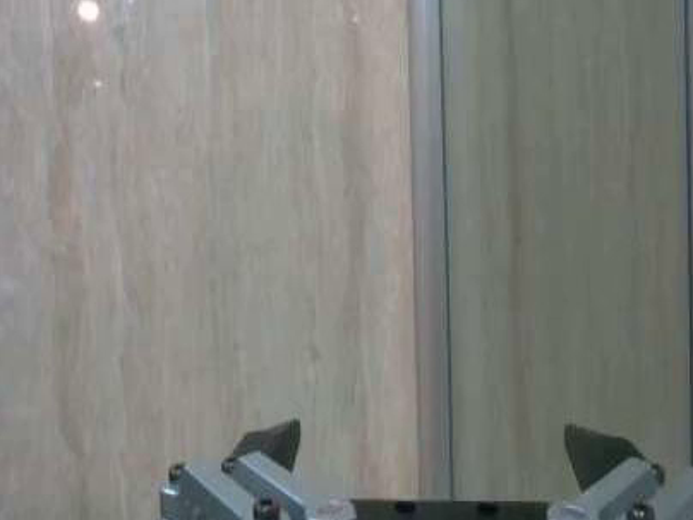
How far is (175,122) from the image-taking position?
664 millimetres

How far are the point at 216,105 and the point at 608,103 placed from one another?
43.5cm

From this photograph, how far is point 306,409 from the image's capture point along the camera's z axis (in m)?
0.721

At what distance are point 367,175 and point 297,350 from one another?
194 mm

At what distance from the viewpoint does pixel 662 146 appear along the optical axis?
435 millimetres

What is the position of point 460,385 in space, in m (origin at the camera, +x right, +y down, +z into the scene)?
(0.151, 0.123, 0.728)

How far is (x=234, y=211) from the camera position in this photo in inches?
27.07

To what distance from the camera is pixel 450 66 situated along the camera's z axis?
73.3 cm

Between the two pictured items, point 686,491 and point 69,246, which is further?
point 69,246

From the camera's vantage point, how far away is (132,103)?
0.649 metres

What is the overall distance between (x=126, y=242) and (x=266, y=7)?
266 millimetres

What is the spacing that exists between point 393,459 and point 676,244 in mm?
448

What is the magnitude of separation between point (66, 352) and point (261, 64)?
0.326m

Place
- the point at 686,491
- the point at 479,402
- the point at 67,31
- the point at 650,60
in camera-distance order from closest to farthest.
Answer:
the point at 686,491 < the point at 650,60 < the point at 67,31 < the point at 479,402

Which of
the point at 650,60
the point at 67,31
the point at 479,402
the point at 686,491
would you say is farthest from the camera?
the point at 479,402

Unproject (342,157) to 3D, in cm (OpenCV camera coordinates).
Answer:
(-0.4, -10.1, 73.4)

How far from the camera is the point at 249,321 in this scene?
2.284 ft

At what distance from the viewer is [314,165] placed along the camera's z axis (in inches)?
28.39

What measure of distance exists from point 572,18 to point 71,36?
51.9 cm

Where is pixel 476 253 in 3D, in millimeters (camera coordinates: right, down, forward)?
(171, -7, 725)

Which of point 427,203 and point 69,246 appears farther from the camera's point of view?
point 427,203

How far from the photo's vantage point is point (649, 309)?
1.476 ft

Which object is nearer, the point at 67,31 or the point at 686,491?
the point at 686,491
